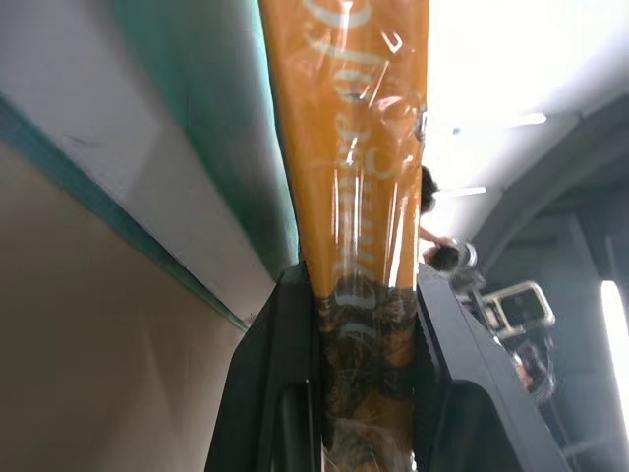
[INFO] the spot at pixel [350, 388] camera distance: 2.7 in
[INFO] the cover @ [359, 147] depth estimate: 2.4 in
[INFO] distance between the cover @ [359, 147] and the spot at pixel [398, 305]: 1.1 in
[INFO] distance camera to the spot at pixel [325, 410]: 2.8 in
